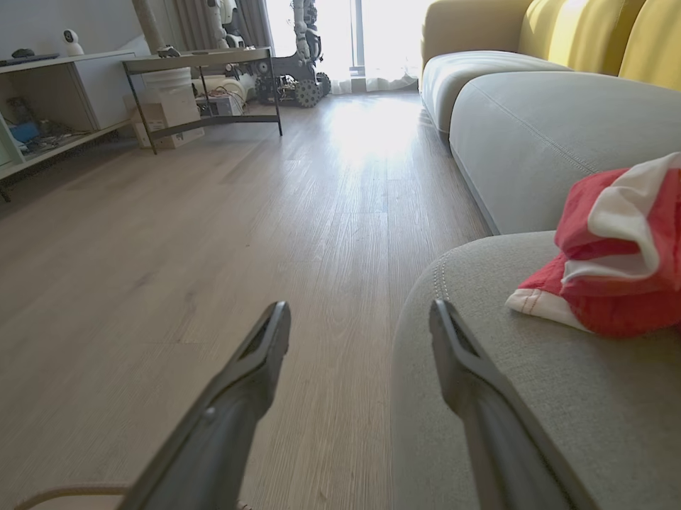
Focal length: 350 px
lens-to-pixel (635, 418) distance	16.5 centimetres.
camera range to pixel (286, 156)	181.1 centimetres.
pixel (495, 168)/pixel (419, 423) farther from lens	Pixel (495, 168).
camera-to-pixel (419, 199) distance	125.6 centimetres.
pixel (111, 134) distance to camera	236.9 centimetres.
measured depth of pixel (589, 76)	102.7 centimetres.
